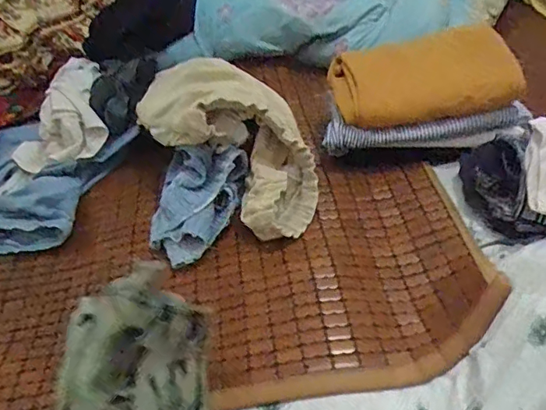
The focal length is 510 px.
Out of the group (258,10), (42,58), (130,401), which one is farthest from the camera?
(42,58)

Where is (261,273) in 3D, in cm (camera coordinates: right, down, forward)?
(-1.4, 8.3, 61.5)

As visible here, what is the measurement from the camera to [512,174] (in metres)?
0.60

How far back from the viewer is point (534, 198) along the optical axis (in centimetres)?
55.8

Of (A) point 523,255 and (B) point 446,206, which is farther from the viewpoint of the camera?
(B) point 446,206

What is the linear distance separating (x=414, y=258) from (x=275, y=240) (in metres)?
0.17

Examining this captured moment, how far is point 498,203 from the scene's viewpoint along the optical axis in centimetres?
61.2

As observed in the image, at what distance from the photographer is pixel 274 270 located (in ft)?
2.01

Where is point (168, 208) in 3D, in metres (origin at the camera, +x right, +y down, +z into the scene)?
(-0.135, 0.005, 0.658)

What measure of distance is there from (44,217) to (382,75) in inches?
20.55

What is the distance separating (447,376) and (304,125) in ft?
1.71

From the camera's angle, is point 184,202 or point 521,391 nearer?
point 521,391

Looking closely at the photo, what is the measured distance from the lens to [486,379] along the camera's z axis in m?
0.44

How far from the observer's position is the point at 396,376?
0.51 m

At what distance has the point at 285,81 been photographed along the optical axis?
976 mm

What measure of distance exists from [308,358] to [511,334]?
0.19 metres

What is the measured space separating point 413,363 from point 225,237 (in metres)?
0.27

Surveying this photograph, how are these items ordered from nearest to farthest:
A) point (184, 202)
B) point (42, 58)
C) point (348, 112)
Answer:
point (184, 202)
point (348, 112)
point (42, 58)

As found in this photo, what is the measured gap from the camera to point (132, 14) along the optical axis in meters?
1.04

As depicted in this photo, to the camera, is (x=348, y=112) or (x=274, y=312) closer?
(x=274, y=312)

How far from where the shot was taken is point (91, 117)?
2.643 ft

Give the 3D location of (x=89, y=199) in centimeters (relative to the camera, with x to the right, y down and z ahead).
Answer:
(-27.7, -0.9, 76.8)

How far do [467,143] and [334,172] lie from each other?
0.631 feet
